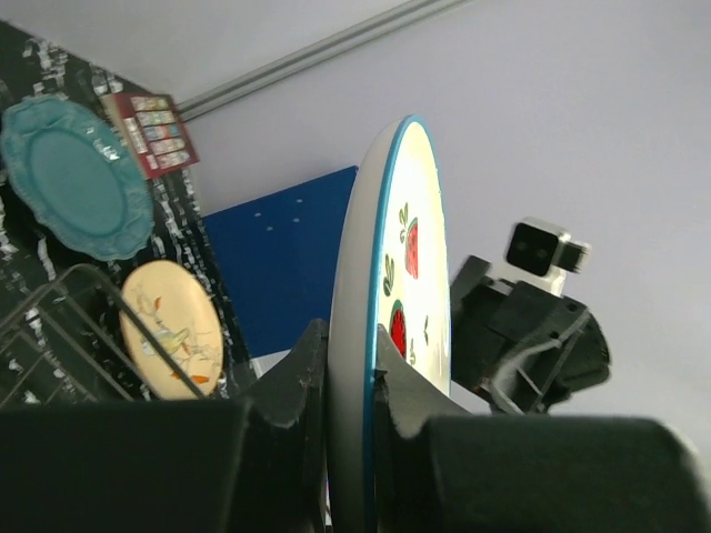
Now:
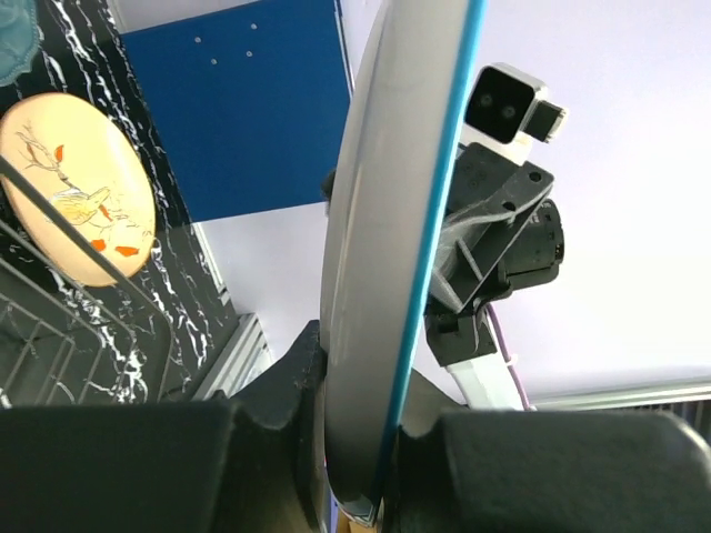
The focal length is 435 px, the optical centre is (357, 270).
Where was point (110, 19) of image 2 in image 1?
[195, 208]
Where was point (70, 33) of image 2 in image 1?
[169, 221]
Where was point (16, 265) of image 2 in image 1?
[123, 386]
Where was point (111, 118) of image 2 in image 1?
[193, 276]
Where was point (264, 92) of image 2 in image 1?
[309, 247]
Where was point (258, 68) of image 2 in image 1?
[302, 230]
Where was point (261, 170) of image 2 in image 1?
[308, 308]
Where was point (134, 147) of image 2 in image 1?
[208, 297]
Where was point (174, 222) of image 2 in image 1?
[237, 357]
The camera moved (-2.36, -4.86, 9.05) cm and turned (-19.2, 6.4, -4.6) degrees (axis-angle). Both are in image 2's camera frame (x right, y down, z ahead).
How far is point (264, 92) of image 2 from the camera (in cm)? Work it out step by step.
In image 1: (309, 247)
Lens distortion: small
Without the rotation = (309, 247) rotated by (19.2, -6.4, 4.6) degrees = (261, 84)
Shift in y = 84 - 92 = -8 px, too small to triangulate
Depth by eye ≈ 61.4 cm
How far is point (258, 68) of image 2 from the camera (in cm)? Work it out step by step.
In image 1: (302, 230)
Lens distortion: small
Without the rotation = (302, 230) rotated by (19.2, -6.4, 4.6) degrees = (254, 62)
Shift in y = 62 - 68 = -6 px, too small to triangulate
Depth by eye ≈ 60.2 cm
